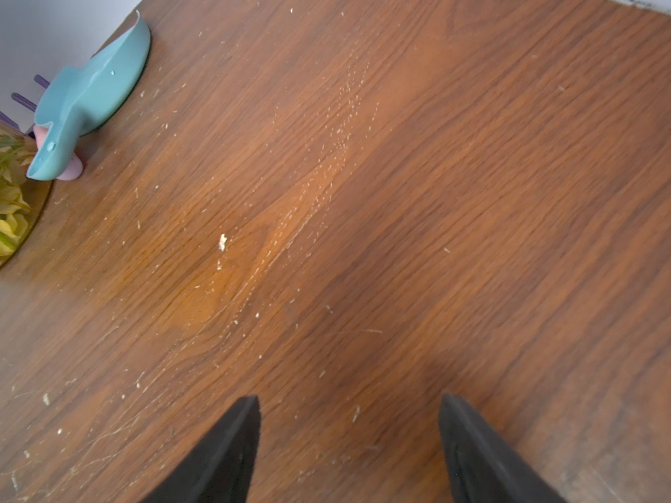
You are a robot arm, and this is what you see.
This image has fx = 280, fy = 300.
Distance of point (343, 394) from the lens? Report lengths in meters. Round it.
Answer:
0.13
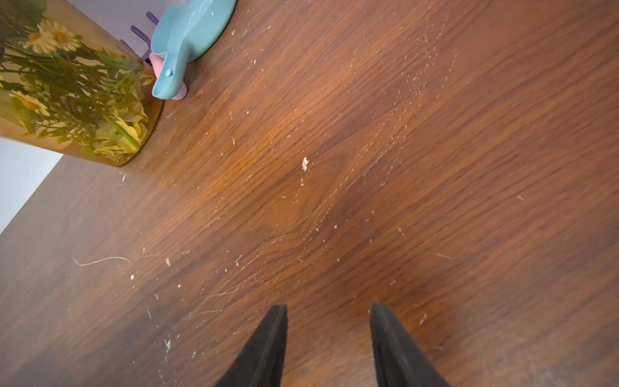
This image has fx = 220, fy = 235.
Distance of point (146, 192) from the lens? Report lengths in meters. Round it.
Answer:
0.27
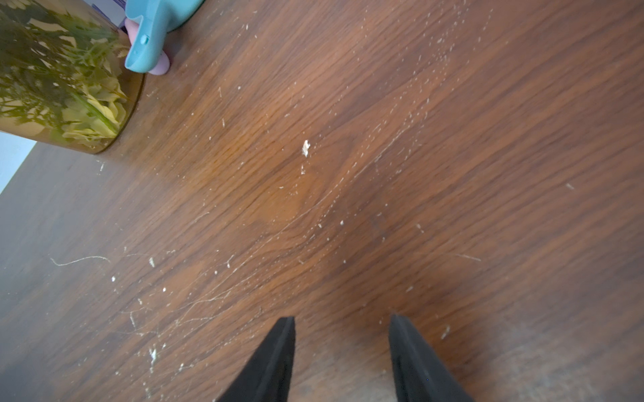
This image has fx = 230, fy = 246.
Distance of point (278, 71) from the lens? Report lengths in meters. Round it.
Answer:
0.18
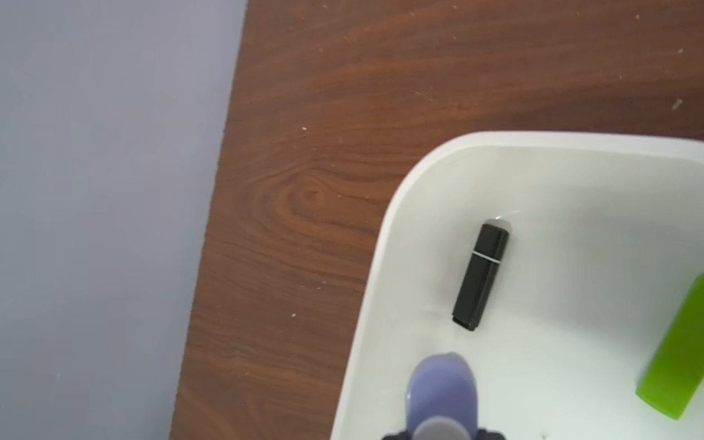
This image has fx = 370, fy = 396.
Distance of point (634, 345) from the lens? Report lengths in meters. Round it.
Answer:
0.15
